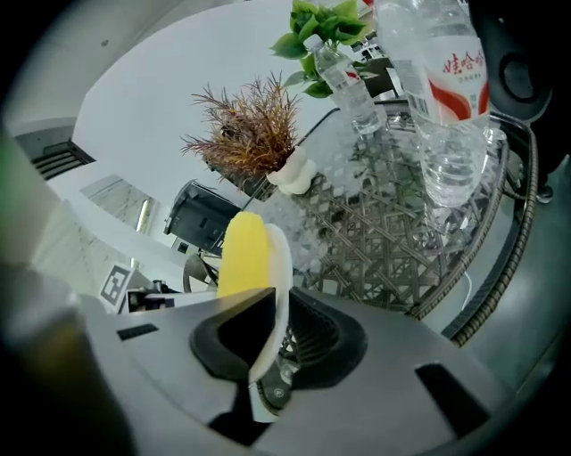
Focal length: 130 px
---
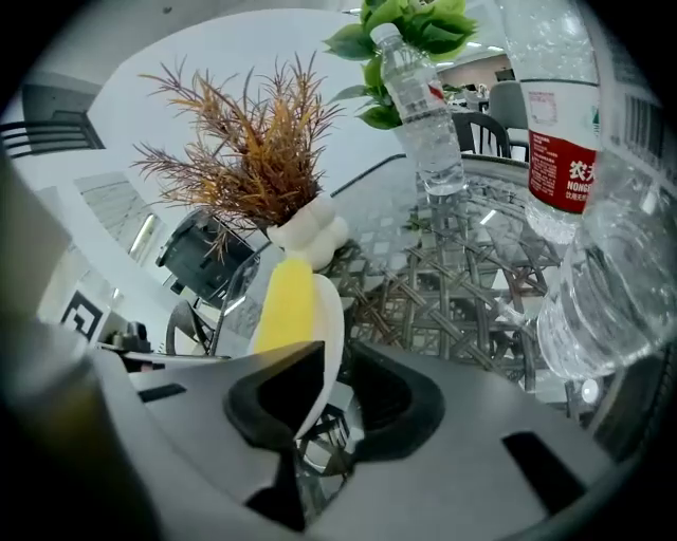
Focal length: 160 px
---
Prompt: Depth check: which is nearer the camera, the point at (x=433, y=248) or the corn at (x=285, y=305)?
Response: corn at (x=285, y=305)

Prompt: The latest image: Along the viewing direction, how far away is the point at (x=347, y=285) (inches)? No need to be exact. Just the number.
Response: 8

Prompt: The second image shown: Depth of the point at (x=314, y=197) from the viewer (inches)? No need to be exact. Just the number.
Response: 7

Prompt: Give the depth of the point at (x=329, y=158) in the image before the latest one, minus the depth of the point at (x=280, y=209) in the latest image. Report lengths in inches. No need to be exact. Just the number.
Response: 6

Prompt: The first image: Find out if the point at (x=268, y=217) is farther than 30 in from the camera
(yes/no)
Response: No.

